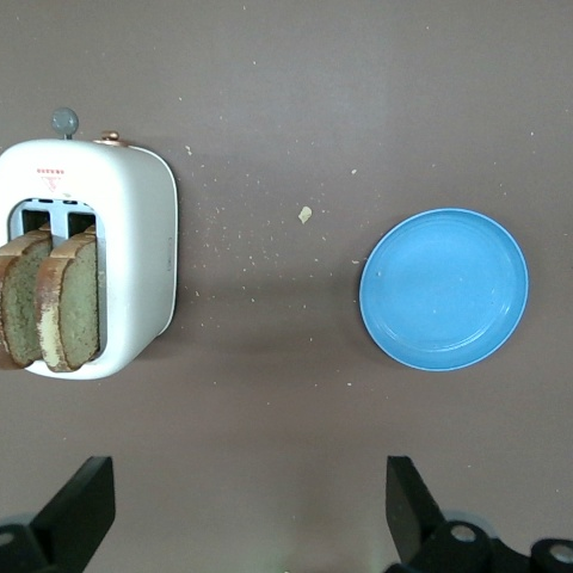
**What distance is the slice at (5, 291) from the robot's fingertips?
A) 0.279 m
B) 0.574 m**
A

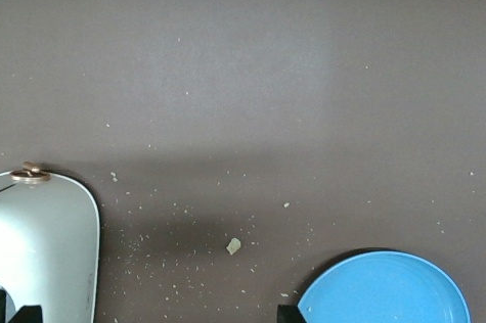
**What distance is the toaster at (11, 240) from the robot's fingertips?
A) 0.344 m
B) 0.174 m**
B

